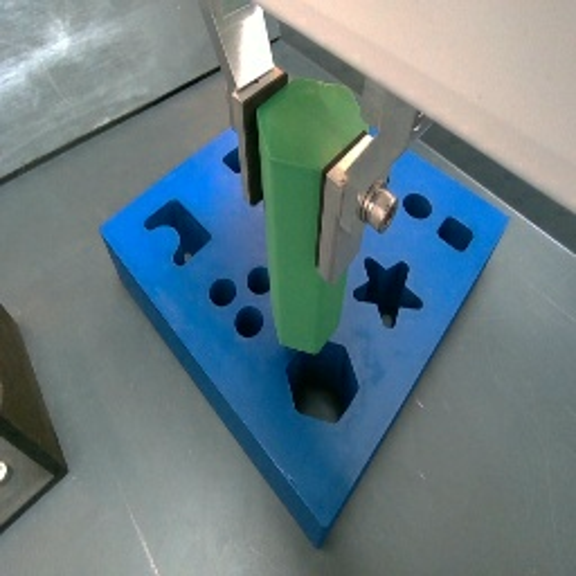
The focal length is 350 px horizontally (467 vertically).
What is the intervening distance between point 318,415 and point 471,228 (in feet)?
0.52

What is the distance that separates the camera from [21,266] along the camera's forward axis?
0.32 meters

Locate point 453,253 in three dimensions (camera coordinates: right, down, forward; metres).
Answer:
(0.126, -0.019, 0.256)

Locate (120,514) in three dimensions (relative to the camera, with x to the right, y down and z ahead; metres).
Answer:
(-0.103, 0.109, 0.222)

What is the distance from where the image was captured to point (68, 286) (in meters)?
0.31

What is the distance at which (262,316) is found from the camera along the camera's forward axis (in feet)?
0.77

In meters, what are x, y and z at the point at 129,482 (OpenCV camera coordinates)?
(-0.101, 0.097, 0.231)

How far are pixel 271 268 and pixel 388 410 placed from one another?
0.10 meters

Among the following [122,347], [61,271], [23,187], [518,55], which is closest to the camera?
[518,55]

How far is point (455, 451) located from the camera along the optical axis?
0.24 m

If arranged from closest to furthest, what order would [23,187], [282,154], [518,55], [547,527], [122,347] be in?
[518,55] → [282,154] → [547,527] → [122,347] → [23,187]

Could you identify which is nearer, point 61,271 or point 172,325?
point 172,325

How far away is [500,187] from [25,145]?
1.638ft

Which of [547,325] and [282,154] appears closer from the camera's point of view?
[282,154]

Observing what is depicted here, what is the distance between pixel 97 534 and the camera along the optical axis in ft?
0.71

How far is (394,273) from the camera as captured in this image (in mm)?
258

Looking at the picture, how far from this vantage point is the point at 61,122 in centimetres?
39.1

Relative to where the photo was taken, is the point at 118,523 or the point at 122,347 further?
the point at 122,347

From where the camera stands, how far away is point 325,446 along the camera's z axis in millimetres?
193

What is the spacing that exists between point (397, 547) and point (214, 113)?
1.258 feet

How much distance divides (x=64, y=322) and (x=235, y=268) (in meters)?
0.16

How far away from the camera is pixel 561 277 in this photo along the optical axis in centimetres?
30.7
